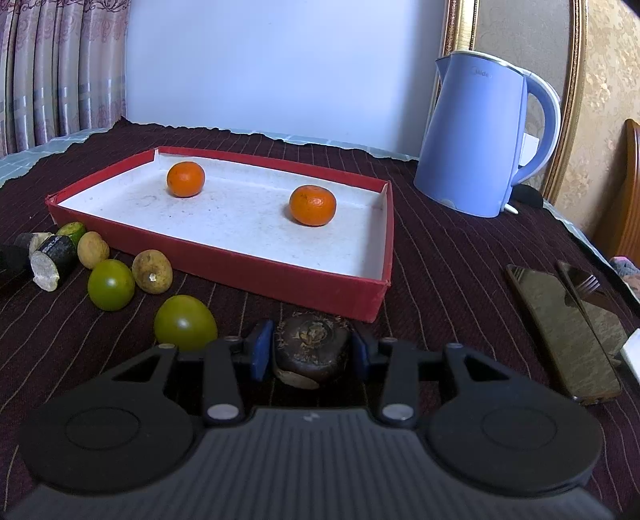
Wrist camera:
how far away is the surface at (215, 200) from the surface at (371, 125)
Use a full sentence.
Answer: The surface at (371, 125) and the surface at (215, 200) sit about 657 millimeters from each other.
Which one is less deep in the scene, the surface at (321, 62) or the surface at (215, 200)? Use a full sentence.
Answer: Of the surface at (321, 62) and the surface at (215, 200), the shallower in depth is the surface at (215, 200).
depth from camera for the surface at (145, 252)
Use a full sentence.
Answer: Seen from the camera, the surface at (145, 252) lies at a depth of 177 millimeters.
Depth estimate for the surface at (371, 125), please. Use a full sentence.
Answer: As far as I can tell, the surface at (371, 125) is 807 millimeters from the camera.
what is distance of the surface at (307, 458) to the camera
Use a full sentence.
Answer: The surface at (307, 458) sits 44 millimeters from the camera.
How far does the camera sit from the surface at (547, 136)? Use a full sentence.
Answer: The distance between the lens and the surface at (547, 136) is 300 millimeters.
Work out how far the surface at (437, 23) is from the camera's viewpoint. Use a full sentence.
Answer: Seen from the camera, the surface at (437, 23) lies at a depth of 586 millimeters.
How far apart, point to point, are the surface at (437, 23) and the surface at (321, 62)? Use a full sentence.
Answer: The segment joining the surface at (437, 23) and the surface at (321, 62) has a length of 367 millimeters.
